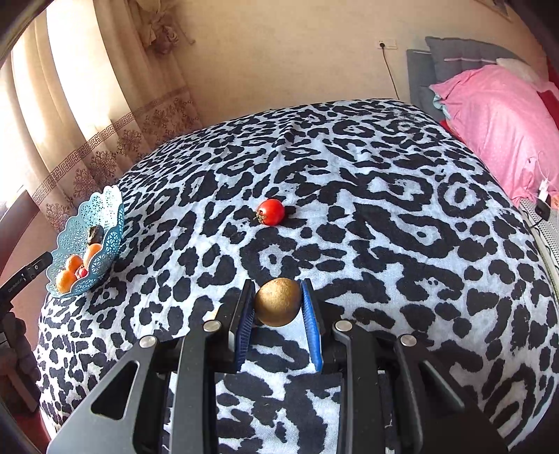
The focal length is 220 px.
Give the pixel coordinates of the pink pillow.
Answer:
(496, 115)

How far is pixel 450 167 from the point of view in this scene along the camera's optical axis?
0.663 feet

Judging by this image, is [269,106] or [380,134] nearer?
[380,134]

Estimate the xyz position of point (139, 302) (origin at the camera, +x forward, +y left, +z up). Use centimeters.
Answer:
(19.1, 15.1, -7.8)

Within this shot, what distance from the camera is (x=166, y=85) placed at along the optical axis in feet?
3.653

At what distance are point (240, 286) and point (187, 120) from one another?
1678 mm

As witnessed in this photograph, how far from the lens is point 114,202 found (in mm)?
299

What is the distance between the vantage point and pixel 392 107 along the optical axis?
0.345m

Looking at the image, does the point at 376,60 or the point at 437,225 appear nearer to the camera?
the point at 437,225

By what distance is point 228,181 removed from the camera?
290mm

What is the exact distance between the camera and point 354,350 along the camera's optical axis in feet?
0.199

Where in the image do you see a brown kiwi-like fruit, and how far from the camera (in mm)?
[278,302], 104 mm

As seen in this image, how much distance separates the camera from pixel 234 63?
118.7 centimetres

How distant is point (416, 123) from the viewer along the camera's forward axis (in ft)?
0.947

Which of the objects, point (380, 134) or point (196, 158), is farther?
point (196, 158)

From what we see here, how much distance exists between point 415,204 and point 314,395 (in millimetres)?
195

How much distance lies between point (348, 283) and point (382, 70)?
1.663 metres

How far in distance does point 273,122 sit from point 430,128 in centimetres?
31.2

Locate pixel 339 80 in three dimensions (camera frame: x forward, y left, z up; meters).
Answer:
(1.218, -0.440, 1.067)
